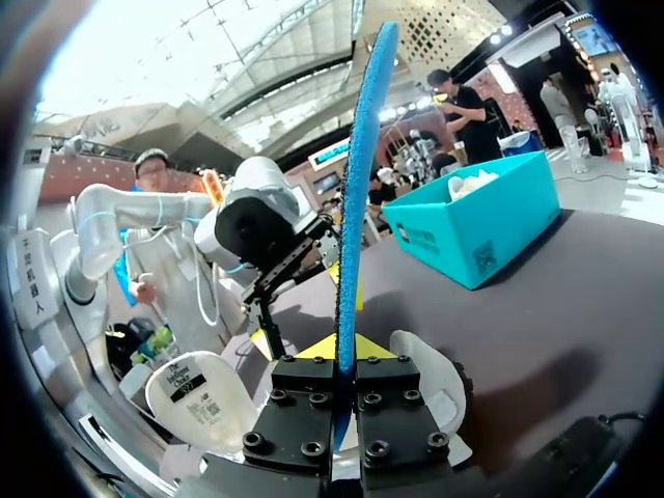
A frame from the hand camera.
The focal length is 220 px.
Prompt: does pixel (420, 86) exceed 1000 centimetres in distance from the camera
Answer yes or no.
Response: no

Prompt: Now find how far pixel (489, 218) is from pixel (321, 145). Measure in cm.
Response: 761.7

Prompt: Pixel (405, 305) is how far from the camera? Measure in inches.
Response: 14.5

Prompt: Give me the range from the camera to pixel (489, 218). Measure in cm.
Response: 27.0

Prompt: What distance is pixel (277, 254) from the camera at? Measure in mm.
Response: 231

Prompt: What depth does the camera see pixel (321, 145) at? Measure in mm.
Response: 6831

